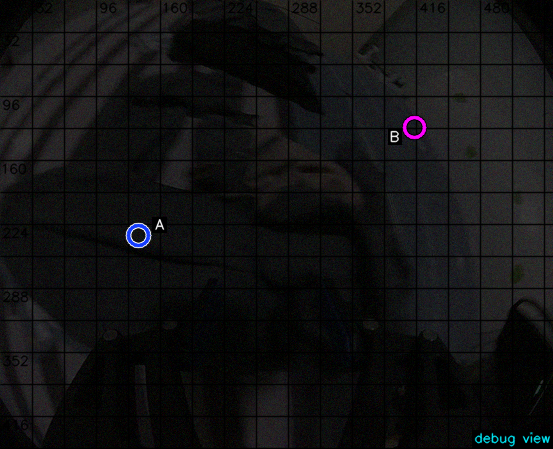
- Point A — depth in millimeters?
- It's roughly 155 mm from the lens.
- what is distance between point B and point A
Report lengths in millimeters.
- Looks like 1033 mm.
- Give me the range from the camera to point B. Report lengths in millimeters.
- Roughly 708 mm from the viewpoint.
